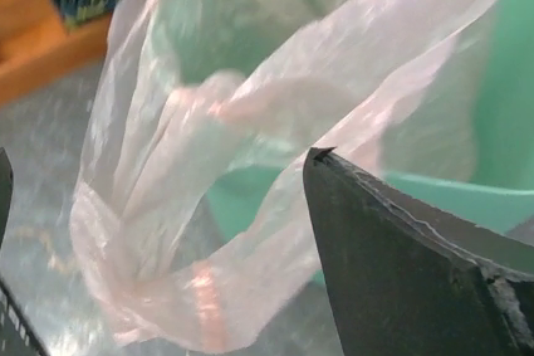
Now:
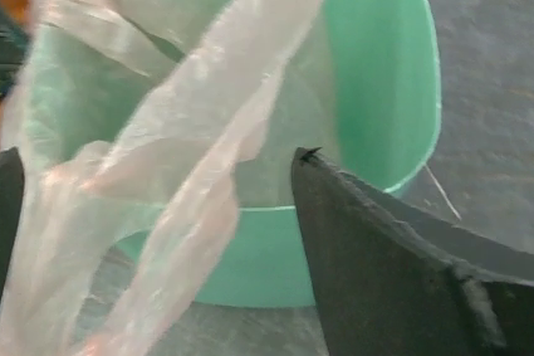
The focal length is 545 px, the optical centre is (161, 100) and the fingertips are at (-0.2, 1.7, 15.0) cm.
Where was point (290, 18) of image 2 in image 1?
out of view
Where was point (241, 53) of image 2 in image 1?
[415, 7]
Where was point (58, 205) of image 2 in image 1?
[177, 125]
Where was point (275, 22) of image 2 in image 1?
out of view
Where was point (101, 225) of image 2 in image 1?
[218, 152]
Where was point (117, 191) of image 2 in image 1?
[243, 122]
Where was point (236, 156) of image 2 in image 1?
[388, 116]
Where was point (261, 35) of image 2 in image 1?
out of view
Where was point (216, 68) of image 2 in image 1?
[383, 16]
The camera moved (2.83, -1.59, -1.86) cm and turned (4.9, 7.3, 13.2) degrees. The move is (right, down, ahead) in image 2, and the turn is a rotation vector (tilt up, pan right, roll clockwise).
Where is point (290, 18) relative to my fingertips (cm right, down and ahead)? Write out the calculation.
In image 1: out of view, so can't triangulate
Depth by eye ≈ 25.1 cm
Right of the camera = (x - centre x) × depth / focal length = (290 - 161) × 25.1 / 545 = 5.9 cm
Down from the camera = (y - centre y) × depth / focal length = (18 - 100) × 25.1 / 545 = -3.8 cm
Offset = (right, down, depth) - fingertips = (5.9, -3.8, 25.1) - (-0.2, 1.7, 15.0) = (6.1, -5.5, 10.1) cm
Between the fingers? no
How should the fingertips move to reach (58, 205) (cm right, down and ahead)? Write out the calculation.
In image 1: (177, 125)
Lens distortion: small
Corrected for the turn = (177, 125) rotated by (-4.9, -7.3, -13.2) degrees = (119, 175)
Shift in x = 119 - 58 = 61 px
Pixels from centre = 119 - 161 = -42 px
Depth = (focal length × move right - pixels from centre × move ahead) / shift = (545 × 2.83 - (-42) × (-1.86)) / 61 = (1542.35 - 78.12) / 61 = 1464.23 / 61 = 24.0 cm
Right of the camera = (x - centre x) × depth / focal length = (58 - 161) × 24.0 / 545 = -4.5 cm
Down from the camera = (y - centre y) × depth / focal length = (205 - 100) × 24.0 / 545 = 4.6 cm
Offset = (right, down, depth) - fingertips = (-4.5, 4.6, 24.0) - (-0.2, 1.7, 15.0) = (-4.3, 2.9, 9.0) cm
Between the fingers? no
